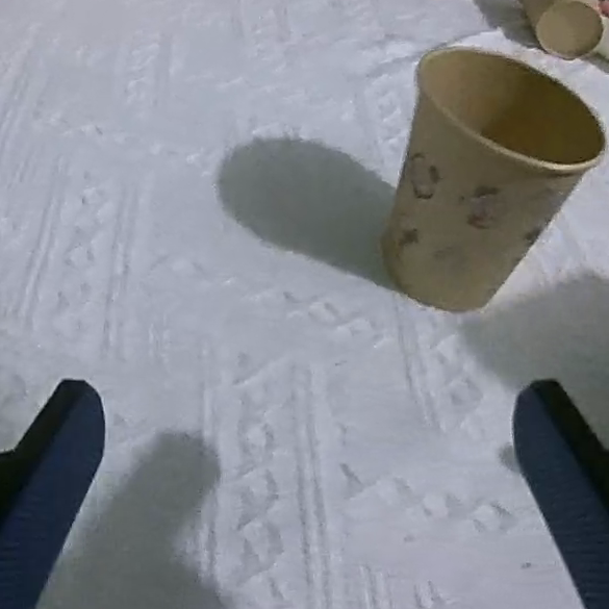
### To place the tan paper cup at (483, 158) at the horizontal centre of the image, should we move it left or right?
left

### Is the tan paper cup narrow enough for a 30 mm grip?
Nope

